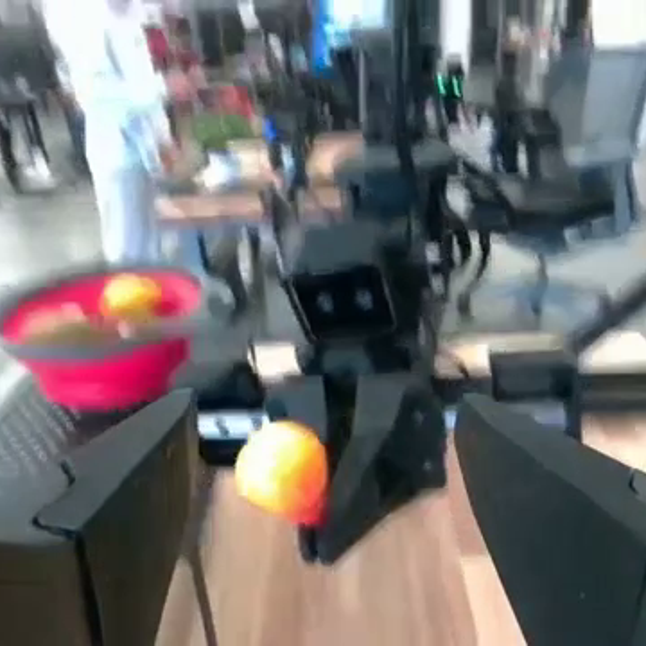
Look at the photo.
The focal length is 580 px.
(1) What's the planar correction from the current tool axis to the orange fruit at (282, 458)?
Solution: left by 0.4 inches; down by 1.8 inches
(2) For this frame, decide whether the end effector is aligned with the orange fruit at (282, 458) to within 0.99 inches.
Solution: no
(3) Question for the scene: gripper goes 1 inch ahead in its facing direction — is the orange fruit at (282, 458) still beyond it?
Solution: yes
